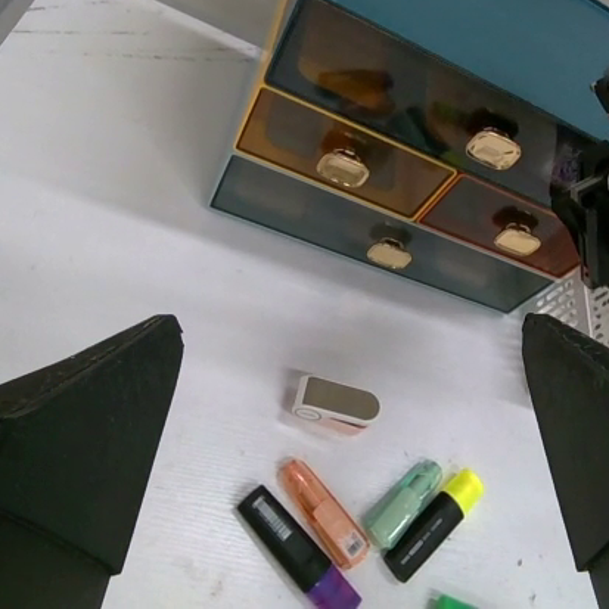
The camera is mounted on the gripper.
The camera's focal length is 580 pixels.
Wedging a spacer between the purple cap seen at (331, 587) and the yellow cap seen at (465, 487), should it be placed just left or right of the purple cap seen at (331, 587) in the image? -> right
If I draw an arrow from the gripper to the yellow cap seen at (465, 487), does it point left or right? -> right
If you convert top-origin pixel y to y-up coordinates using y' = height - y, which has the smaller y', the yellow cap seen at (465, 487) or the brass drawer knob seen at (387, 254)? -> the yellow cap
